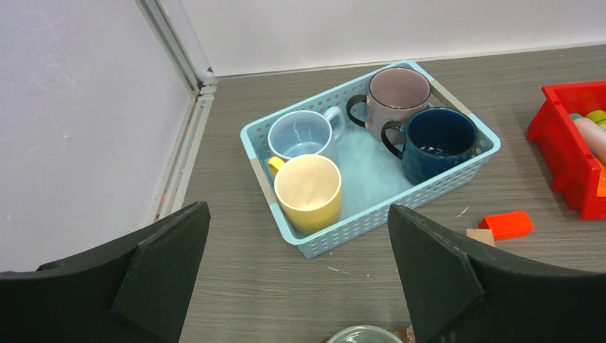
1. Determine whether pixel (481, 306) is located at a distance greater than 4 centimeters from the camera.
yes
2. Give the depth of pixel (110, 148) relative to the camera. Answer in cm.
47.2 centimeters
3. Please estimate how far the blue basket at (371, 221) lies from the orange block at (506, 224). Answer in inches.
6.5 inches
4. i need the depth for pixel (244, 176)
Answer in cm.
51.5 centimeters
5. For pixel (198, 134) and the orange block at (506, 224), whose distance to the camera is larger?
pixel (198, 134)
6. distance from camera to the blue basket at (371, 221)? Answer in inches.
15.7 inches
